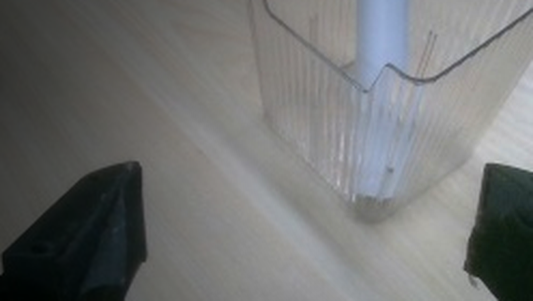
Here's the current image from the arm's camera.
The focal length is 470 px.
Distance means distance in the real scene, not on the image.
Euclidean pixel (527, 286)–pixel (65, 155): 9.9 in
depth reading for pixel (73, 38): 13.3 in
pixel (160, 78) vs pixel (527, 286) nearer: pixel (527, 286)
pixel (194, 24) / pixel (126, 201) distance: 10.8 in
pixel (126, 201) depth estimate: 3.5 in
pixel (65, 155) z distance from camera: 10.7 in
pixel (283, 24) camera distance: 7.9 in
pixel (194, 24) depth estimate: 13.4 in
